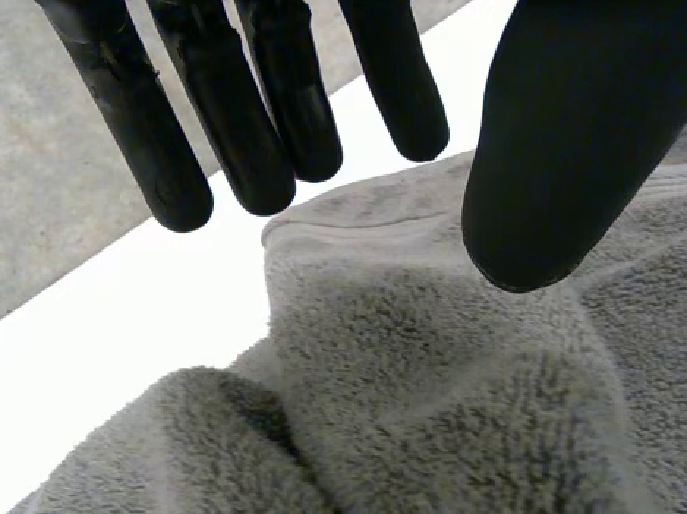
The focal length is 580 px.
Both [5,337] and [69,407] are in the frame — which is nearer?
[69,407]

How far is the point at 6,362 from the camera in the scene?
0.492m

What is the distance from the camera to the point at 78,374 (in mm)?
405

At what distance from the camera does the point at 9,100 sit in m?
0.573

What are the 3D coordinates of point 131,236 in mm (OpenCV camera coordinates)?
(-234, -23, 637)

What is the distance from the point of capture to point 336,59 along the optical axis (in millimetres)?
769

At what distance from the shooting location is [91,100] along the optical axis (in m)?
0.612

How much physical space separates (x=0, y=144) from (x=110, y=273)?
177 millimetres

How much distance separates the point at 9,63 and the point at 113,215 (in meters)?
0.183

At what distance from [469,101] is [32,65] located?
448 millimetres

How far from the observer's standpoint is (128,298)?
1.575ft

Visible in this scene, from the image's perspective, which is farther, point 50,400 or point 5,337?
point 5,337

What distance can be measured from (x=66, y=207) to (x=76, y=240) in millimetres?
38

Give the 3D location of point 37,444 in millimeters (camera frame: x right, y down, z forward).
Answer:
(-184, 113, 353)

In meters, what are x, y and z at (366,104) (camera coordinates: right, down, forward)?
(0.029, -0.188, 0.701)

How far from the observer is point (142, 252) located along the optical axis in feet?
1.855

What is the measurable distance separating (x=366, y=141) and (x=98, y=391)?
1.212ft

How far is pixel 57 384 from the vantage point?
40.9 cm

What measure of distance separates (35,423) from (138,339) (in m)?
0.080

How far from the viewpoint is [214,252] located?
0.477 metres
